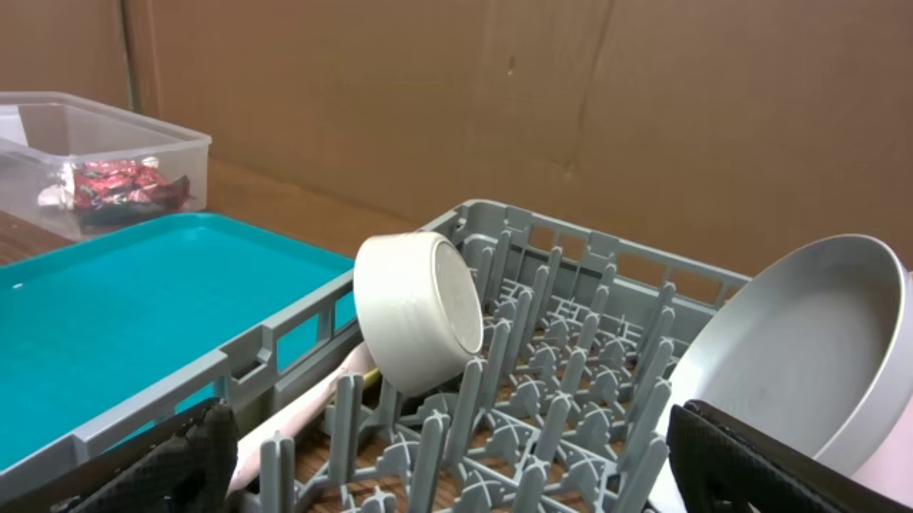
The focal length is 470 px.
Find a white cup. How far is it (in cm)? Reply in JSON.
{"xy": [417, 299], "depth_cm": 28.0}
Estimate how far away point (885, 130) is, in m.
0.449
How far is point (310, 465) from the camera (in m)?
0.286
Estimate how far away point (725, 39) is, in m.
0.479
